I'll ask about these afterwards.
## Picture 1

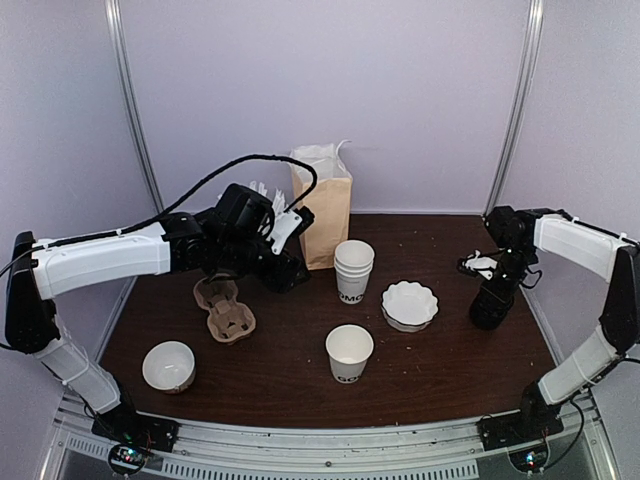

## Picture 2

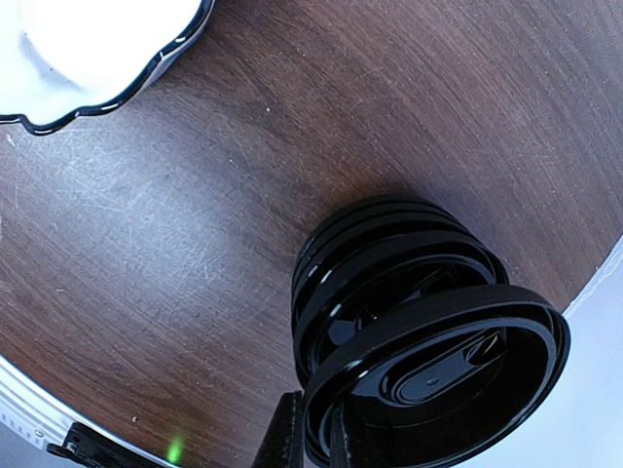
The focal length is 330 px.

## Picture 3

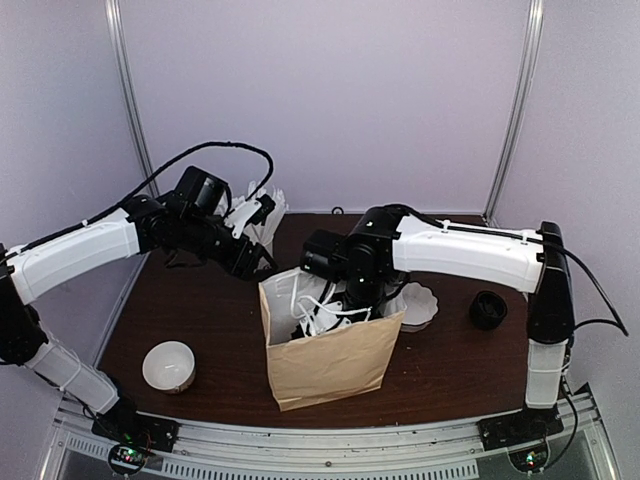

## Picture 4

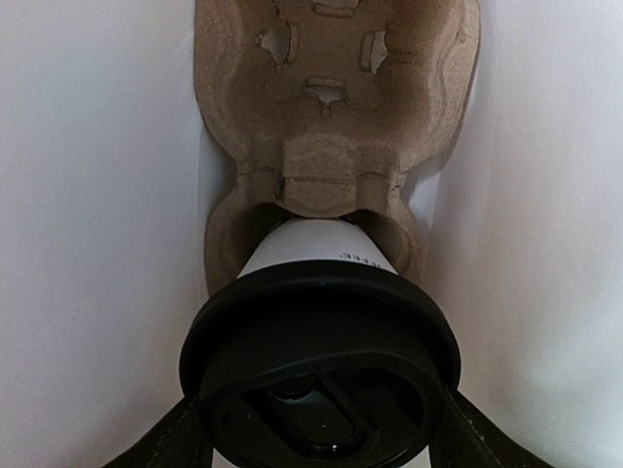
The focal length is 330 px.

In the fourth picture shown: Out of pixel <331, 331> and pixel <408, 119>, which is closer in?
pixel <331, 331>
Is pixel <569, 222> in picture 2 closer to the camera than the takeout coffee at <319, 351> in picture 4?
no
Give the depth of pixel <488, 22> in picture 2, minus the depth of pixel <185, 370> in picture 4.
4.7 cm
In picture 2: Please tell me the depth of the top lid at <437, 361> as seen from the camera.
9.5 cm
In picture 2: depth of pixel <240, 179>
14.9 cm
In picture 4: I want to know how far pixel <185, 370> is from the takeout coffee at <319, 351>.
4.4 cm
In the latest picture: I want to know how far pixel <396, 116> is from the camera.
13.5 cm
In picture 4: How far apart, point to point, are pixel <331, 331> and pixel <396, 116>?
10.2 cm
